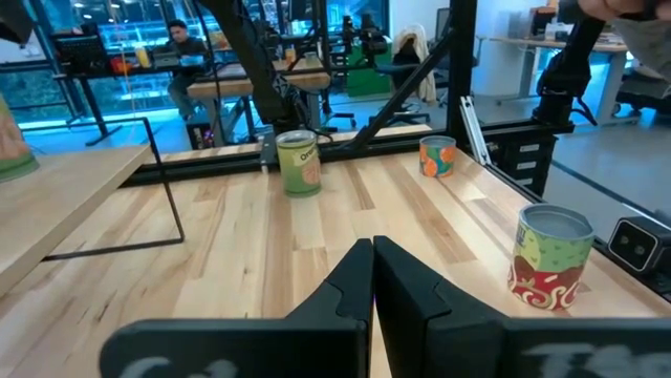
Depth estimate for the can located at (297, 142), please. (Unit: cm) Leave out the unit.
56.5

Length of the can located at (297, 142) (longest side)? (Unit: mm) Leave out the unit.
115

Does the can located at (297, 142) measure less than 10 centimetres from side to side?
yes

